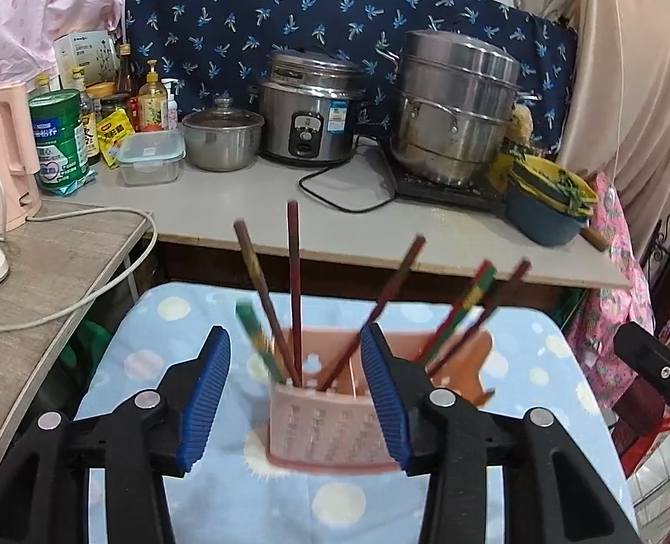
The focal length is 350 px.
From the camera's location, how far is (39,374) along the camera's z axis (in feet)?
0.81

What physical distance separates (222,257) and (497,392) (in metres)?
0.53

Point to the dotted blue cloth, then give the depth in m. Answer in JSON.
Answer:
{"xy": [236, 525], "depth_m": 0.244}

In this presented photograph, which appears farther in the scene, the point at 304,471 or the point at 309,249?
the point at 309,249

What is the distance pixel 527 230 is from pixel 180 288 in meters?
0.71

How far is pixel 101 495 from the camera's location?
224mm

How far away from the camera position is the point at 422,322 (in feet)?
1.62

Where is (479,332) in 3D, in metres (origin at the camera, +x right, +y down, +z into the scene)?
(0.130, 0.055, 0.289)

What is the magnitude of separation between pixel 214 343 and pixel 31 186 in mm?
599

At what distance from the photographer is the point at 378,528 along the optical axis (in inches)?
10.25

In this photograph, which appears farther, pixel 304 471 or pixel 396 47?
pixel 396 47

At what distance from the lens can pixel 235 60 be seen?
862mm

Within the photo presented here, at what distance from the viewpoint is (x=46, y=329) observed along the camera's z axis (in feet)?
0.93

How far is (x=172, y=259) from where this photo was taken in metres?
0.65

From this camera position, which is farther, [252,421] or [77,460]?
[252,421]

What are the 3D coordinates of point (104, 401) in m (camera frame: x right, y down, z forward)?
(-0.249, 0.153, 0.305)

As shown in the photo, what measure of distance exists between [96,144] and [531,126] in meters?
1.13

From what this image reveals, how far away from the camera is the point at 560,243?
685 millimetres
